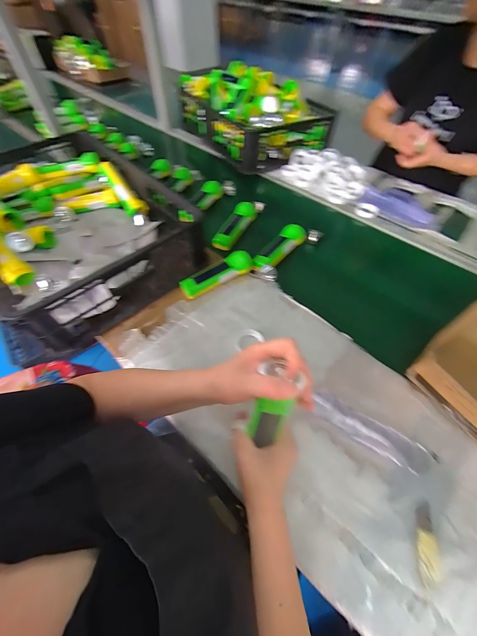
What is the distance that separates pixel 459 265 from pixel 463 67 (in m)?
0.46

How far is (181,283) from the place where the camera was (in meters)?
0.54

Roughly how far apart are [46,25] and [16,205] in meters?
0.40

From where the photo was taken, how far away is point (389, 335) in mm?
745

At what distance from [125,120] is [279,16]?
1556mm

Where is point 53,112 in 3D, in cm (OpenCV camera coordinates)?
(-47.5, -52.8, 66.0)

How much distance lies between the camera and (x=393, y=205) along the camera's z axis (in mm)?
709

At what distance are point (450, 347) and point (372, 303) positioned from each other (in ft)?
0.96

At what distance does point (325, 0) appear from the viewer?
1.60 m

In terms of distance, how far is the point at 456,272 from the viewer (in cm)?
64.8

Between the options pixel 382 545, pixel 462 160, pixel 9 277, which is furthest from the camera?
pixel 462 160

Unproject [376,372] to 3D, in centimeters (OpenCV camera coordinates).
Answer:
(24.5, 9.7, 45.6)

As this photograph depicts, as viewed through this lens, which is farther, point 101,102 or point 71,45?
point 101,102

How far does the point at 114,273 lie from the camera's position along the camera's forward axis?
43.1 centimetres

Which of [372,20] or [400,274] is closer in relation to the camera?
[400,274]

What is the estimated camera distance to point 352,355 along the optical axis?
0.48 meters

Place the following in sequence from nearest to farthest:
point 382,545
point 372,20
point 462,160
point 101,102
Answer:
point 382,545 → point 462,160 → point 101,102 → point 372,20

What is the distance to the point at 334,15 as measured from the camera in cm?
174.6

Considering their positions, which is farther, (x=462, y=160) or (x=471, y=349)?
(x=462, y=160)

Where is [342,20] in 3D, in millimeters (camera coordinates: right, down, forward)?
(718, -2061, 1779)

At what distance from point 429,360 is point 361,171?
651 mm

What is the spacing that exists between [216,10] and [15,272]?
1695 millimetres

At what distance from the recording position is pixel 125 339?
0.48m
